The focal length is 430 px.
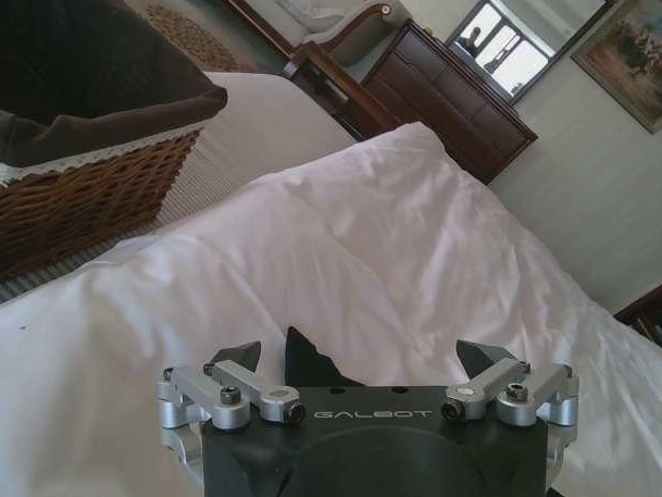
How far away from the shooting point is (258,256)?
37.8cm

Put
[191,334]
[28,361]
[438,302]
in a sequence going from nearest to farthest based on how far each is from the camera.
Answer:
[28,361]
[191,334]
[438,302]

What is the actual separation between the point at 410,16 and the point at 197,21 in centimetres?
138.5

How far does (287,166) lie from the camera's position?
1.04 metres

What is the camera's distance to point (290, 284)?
390 millimetres

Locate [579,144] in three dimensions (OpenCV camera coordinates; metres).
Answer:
(1.840, -0.771, 3.128)

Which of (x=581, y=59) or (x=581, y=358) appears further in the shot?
(x=581, y=59)

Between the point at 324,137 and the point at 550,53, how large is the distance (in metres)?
2.45

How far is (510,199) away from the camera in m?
3.40

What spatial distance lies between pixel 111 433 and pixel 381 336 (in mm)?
302

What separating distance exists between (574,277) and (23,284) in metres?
3.79

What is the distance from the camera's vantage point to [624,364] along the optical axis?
1.17 m

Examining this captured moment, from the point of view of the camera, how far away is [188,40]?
8.021 ft

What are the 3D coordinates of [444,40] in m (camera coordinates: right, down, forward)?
(0.836, -1.535, 3.152)

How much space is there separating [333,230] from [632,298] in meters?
3.74

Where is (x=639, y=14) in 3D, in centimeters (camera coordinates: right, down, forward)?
(202.0, -153.0, 277.1)

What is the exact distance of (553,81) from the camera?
3051 mm

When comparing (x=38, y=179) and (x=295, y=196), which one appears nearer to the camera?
(x=38, y=179)

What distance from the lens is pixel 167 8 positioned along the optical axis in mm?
2600

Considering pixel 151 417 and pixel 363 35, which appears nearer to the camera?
pixel 151 417

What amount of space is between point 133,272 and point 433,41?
296.2cm

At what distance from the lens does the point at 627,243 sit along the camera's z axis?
10.649ft

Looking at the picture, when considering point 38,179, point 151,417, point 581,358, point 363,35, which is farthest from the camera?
point 363,35
